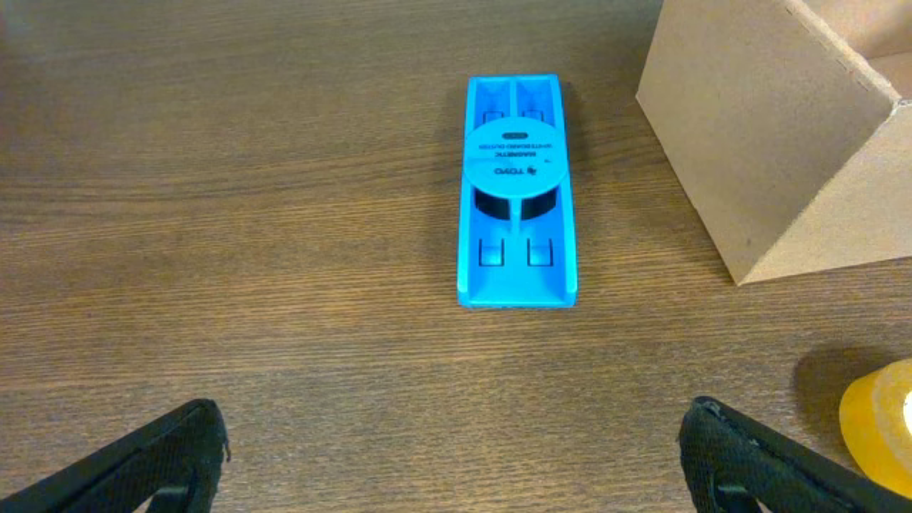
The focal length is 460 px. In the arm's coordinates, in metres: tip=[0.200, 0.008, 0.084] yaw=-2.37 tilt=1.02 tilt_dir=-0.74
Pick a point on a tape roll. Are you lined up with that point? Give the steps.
Tape roll: at (875, 408)
Going straight down, the gripper lands at: (478, 479)
Offset right in the image ≈ 0.141 m
Offset up in the image ≈ 0.020 m
Image right, in the arm's axes = (cos(yaw), sin(yaw)) = (cos(-2.37), sin(-2.37)) = (-0.717, -0.697)
Image up, in the arm's axes = (-sin(yaw), cos(yaw)) = (0.697, -0.717)
Move = offset right * image right + offset up * image up = 0.141 * (-0.717, -0.697) + 0.020 * (0.697, -0.717) = (-0.087, -0.113) m
Goal = tip + move = (0.200, 0.008) + (-0.087, -0.113) = (0.113, -0.105) m
Distance to move = sqrt((-0.087)^2 + (-0.113)^2) = 0.143 m
Lined up (within 0.02 m)? 0.143 >= 0.02, so no
